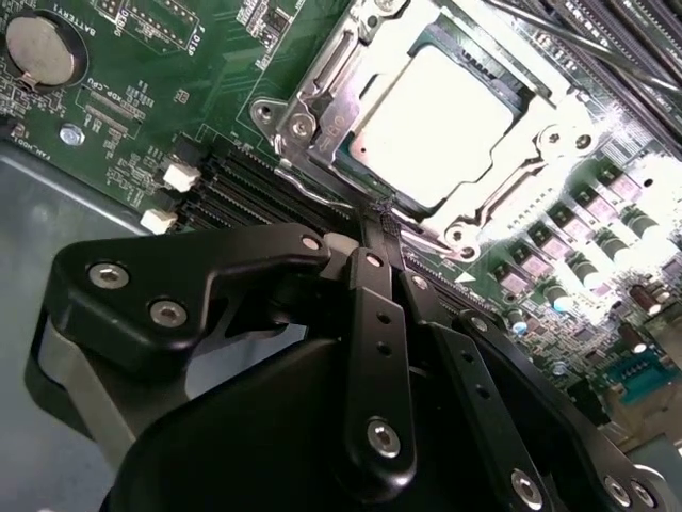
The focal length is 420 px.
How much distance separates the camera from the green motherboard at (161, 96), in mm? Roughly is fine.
Roughly 140 mm.
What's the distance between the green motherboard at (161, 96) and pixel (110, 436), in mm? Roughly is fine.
Just about 112 mm.
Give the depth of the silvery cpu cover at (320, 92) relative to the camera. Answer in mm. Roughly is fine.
132 mm.
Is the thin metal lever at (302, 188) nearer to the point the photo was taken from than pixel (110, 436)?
nope
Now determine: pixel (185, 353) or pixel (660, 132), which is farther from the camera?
Pixel (660, 132).
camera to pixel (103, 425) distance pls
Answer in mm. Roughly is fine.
Roughly 68 mm from the viewpoint.
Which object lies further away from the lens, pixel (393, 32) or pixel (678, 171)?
It would be pixel (678, 171).
